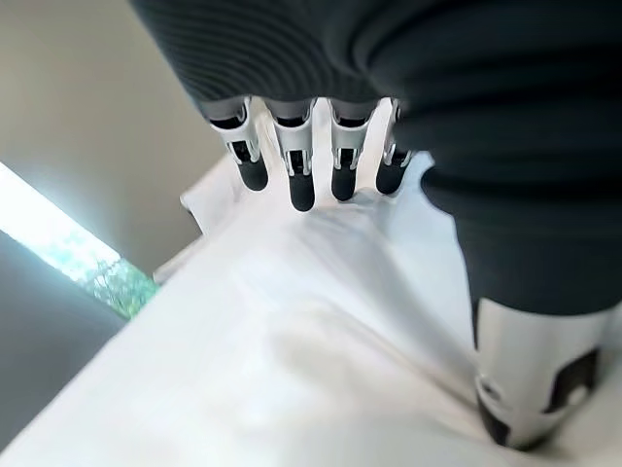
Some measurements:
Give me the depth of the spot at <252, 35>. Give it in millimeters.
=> Roughly 64 millimeters from the viewpoint.
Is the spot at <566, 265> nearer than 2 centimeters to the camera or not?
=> no
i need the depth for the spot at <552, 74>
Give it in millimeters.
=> Maybe 43 millimeters.
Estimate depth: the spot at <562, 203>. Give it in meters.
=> About 0.049 meters.
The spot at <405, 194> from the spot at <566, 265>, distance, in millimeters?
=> roughly 146 millimeters
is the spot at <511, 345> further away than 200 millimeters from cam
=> no
